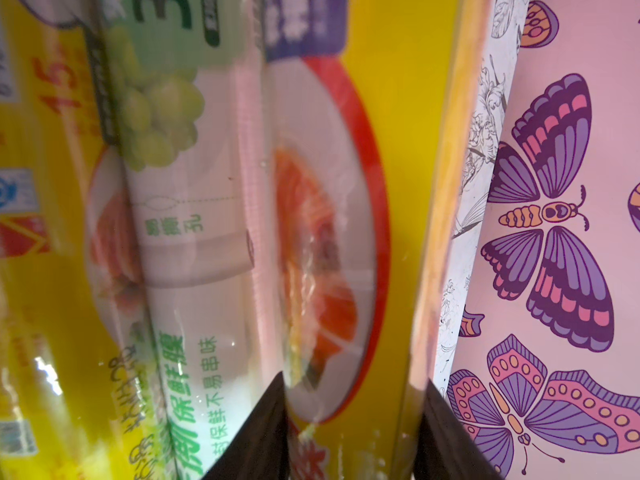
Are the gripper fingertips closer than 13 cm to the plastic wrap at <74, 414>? yes
